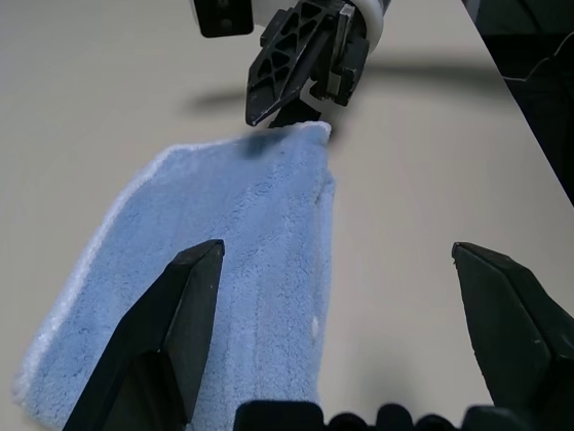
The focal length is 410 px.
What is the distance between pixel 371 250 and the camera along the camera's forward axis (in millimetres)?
207

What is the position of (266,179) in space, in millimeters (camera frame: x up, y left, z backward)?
(22, 12, -243)

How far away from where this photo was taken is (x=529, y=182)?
23.6 cm

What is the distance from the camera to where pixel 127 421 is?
6.9 cm

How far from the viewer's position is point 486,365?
94 millimetres

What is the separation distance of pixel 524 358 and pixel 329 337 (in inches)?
4.12

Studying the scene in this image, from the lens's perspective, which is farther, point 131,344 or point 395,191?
point 395,191

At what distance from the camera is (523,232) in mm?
210

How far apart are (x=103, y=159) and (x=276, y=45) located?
136mm

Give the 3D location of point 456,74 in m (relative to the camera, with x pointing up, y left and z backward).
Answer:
(0.117, -0.141, -0.329)

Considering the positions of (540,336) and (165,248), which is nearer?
(540,336)

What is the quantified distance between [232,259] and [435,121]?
179mm

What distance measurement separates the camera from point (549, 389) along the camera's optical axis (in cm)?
7.2

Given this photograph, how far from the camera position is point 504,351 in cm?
8.6

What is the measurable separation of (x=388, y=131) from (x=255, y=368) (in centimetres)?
18.5

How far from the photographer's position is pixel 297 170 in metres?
0.243

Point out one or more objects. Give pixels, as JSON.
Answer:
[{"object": "towel", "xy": [226, 261]}]

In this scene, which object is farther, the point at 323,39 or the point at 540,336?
the point at 323,39
